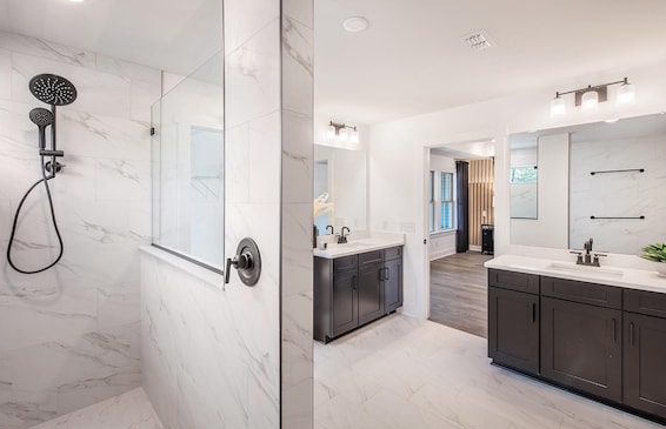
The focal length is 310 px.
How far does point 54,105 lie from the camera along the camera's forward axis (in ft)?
6.77

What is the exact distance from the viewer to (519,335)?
2.55m

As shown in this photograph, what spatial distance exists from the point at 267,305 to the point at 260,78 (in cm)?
82

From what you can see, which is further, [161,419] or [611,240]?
[611,240]

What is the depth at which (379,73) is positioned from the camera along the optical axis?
2615mm

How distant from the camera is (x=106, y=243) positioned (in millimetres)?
2361

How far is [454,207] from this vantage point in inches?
311

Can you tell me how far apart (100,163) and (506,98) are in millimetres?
3671

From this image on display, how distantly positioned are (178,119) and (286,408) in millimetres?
2002

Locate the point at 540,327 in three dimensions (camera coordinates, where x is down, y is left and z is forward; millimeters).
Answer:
(896, -1649, 2439)

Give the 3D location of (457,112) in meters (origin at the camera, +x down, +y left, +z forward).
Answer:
(-1.17, -1.42, 3.52)

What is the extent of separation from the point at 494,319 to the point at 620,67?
2.28m

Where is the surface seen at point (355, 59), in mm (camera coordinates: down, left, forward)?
(-1177, -176, 2353)

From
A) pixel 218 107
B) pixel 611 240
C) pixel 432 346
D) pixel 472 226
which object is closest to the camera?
pixel 218 107

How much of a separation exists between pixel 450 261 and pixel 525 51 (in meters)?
5.53

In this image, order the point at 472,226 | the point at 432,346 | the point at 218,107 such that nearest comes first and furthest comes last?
1. the point at 218,107
2. the point at 432,346
3. the point at 472,226

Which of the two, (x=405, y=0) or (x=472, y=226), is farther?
(x=472, y=226)

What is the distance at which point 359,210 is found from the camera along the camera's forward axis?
433cm

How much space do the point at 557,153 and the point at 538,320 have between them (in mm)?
1549

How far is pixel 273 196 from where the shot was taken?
1068 millimetres

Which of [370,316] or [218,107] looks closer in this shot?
[218,107]

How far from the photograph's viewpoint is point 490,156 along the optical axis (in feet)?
23.4

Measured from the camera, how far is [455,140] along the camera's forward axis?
3.51m
